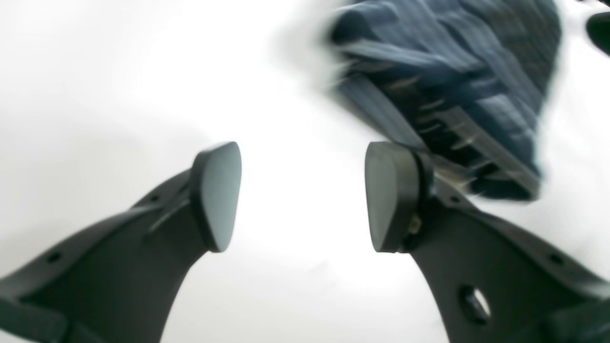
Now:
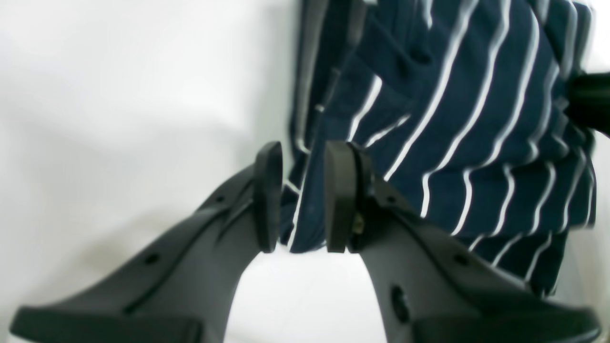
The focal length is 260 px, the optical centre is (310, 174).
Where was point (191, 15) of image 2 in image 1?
out of view
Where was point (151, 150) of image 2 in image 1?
[325, 15]
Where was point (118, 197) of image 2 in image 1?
[299, 35]
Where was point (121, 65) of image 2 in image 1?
out of view
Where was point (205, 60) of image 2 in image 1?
out of view
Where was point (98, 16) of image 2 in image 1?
out of view
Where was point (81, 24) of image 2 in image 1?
out of view
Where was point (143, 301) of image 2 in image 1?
on the gripper
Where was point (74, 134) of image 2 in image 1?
out of view
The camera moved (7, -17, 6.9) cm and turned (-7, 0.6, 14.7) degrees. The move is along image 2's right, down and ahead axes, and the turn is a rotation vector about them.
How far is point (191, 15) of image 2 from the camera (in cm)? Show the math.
Match in image 1: out of view, so can't triangulate
Depth ≈ 17.1 cm
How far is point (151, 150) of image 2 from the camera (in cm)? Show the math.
Match in image 1: (325, 15)
Lens distortion: small
With the camera's turn undone = (325, 15) rotated by (7, -0.6, -14.7) degrees = (275, -30)
Shift in y = -30 - 150 = -180 px
Pixels from centre = -30 - 174 = -204 px
Depth = (focal length * move down - pixels from centre * move ahead) / shift = (260 * (-17) - (-204) * 6.9) / (-180) = (-4420 - (-1407.6)) / (-180) = -3012.4 / (-180) = 16.7 cm
